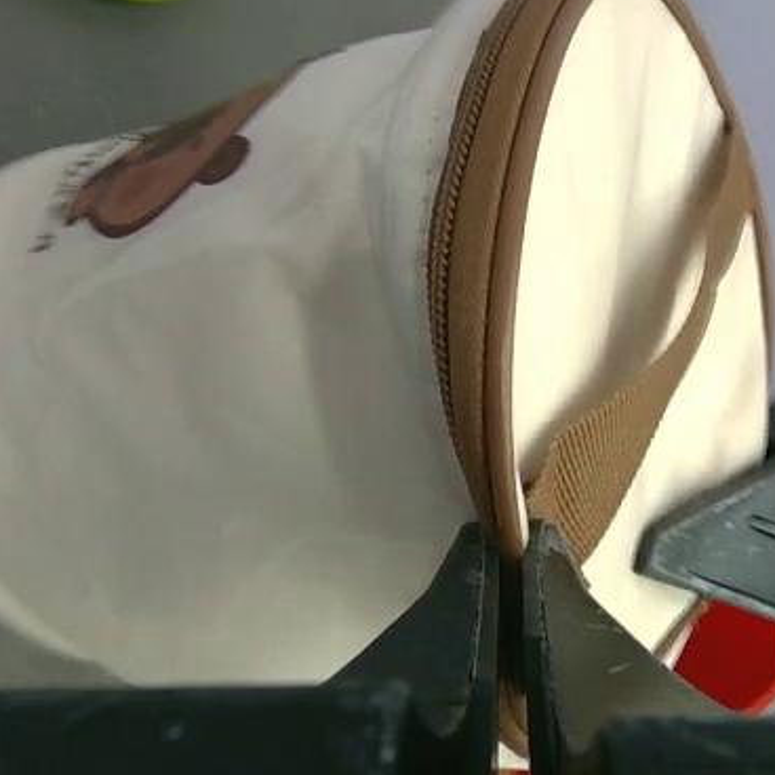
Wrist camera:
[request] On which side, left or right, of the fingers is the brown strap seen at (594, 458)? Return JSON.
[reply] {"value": "right"}
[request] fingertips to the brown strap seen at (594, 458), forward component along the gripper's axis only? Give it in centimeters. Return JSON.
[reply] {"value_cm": 2.5}
